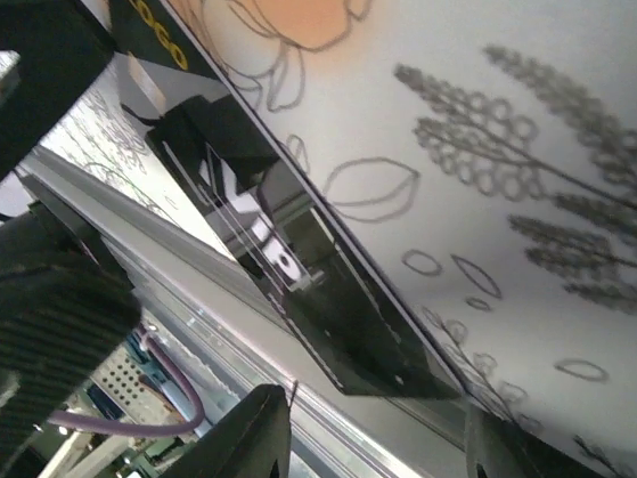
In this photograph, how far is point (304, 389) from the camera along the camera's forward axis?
0.443 feet

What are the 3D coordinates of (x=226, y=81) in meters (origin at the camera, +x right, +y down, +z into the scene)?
(-0.013, -0.022, 0.071)

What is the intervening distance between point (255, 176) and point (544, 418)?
56mm

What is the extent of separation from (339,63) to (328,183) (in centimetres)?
1.9

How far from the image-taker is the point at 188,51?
7.5cm

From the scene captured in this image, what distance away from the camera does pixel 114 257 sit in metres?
0.33

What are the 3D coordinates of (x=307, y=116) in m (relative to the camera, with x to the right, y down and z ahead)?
(-0.001, -0.015, 0.060)

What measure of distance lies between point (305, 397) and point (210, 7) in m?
0.11

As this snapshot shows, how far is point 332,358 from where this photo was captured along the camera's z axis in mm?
109

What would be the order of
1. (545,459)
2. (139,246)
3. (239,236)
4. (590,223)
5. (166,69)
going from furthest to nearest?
(139,246) > (239,236) > (166,69) > (545,459) > (590,223)

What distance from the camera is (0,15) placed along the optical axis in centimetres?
8.8

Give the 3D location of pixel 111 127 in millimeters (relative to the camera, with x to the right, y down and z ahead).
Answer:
(-56, -31, 140)

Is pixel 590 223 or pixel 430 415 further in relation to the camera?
pixel 430 415

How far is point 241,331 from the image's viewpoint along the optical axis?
161mm

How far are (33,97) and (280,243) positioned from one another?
0.06 m

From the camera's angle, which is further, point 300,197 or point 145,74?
point 145,74

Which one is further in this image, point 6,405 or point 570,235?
point 6,405

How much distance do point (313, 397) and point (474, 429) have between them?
0.07 meters

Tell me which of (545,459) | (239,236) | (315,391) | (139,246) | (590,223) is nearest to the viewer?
(590,223)

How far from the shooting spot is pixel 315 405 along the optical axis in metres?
0.14

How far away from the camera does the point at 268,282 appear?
0.363ft

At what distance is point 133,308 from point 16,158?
0.07 meters

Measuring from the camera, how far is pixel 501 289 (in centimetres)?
5.0
